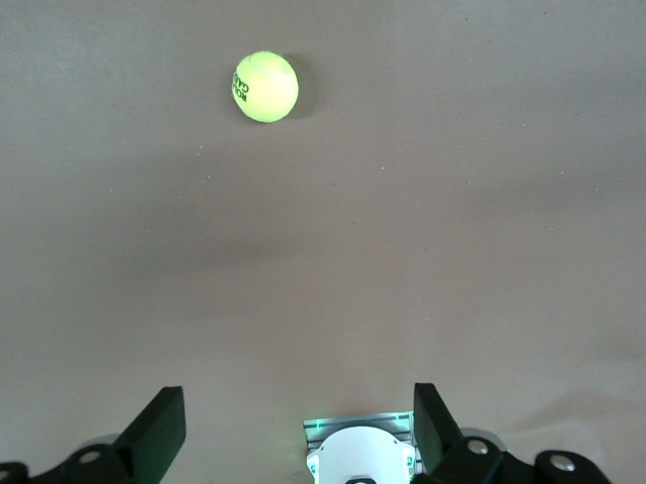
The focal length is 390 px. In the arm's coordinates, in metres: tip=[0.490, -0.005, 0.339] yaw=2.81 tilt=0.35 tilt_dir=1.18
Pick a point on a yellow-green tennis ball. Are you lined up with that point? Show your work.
Yellow-green tennis ball: at (265, 83)
Going straight down, the gripper lands at: (322, 175)
Error right in the picture: about -0.050 m
Error up in the picture: about 0.109 m
Picture right, in the arm's axes = (cos(yaw), sin(yaw)) = (cos(2.81), sin(2.81)) = (-0.946, 0.326)
Picture up, in the arm's axes = (-sin(yaw), cos(yaw)) = (-0.326, -0.946)
Move = error right * picture right + error up * picture up = -0.050 * (-0.946, 0.326) + 0.109 * (-0.326, -0.946) = (0.012, -0.119) m
Target = tip + move = (0.490, -0.005) + (0.012, -0.119) = (0.502, -0.124) m
Length of the move = sqrt(0.012^2 + (-0.119)^2) = 0.120 m
Lined up (within 0.02 m)? 0.120 >= 0.02, so no
